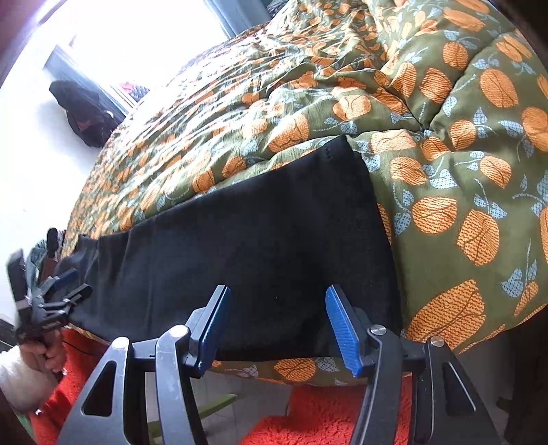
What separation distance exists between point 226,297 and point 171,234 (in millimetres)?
131

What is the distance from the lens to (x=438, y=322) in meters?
0.084

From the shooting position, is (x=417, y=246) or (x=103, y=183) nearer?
(x=417, y=246)

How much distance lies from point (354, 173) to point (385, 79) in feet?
0.554

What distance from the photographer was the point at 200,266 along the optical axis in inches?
6.59

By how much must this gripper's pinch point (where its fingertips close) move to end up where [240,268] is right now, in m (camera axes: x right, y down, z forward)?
(-0.027, -0.013, 0.018)

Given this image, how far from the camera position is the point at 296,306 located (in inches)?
4.84

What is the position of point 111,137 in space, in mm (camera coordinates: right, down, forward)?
(-1211, -721, 1059)

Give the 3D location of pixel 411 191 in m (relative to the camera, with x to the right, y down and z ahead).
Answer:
(0.083, -0.027, 0.110)

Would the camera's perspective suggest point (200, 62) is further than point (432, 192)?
Yes

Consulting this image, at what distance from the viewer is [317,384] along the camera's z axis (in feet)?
0.395

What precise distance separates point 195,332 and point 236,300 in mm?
67

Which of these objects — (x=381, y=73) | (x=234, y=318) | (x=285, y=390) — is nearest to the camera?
(x=234, y=318)

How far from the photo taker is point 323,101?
0.199 m

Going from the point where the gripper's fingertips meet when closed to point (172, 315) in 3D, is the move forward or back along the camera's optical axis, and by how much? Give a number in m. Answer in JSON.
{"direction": "forward", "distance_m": 0.034}

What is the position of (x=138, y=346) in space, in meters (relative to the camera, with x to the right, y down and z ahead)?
(-0.057, 0.046, 0.064)

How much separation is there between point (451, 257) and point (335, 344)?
0.085 m

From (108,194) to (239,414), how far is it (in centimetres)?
82.1

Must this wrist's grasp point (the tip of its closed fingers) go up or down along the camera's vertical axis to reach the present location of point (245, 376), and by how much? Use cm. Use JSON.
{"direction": "down", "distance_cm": 8.2}

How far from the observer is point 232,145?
9.06 inches

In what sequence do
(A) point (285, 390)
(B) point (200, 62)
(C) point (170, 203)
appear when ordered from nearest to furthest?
(C) point (170, 203) → (A) point (285, 390) → (B) point (200, 62)

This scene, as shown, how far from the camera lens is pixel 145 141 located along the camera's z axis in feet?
1.552

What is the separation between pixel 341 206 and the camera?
11.7 cm

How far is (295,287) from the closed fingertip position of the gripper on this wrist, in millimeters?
12

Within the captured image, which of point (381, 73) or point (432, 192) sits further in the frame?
point (381, 73)

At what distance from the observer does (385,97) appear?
0.562 feet

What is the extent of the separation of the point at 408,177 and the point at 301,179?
0.242ft
